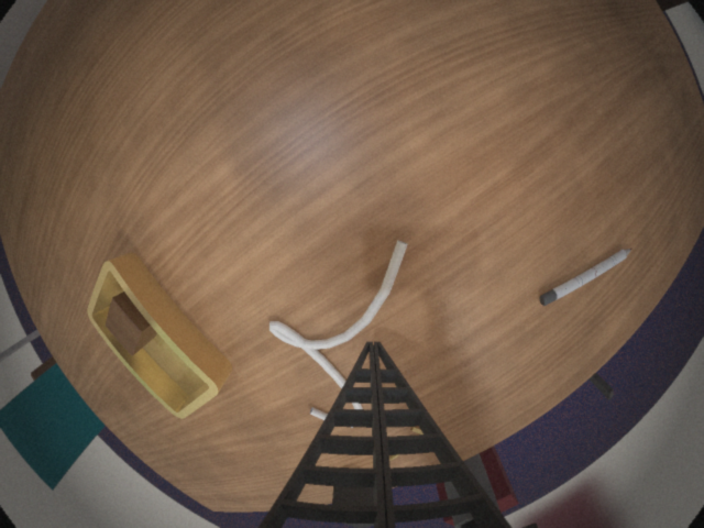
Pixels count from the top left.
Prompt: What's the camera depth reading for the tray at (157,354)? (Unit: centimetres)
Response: I'd estimate 20.1 cm.

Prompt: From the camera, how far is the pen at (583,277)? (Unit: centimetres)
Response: Approximately 16.4 cm.

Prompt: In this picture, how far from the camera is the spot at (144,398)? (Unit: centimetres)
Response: Depth: 22.7 cm.

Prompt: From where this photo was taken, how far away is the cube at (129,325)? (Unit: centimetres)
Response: About 14.9 cm from the camera.

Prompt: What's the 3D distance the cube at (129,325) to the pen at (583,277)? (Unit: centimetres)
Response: Somewhere around 36.8 cm.

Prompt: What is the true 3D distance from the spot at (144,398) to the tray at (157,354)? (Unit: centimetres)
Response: I'd say 10.6 cm.

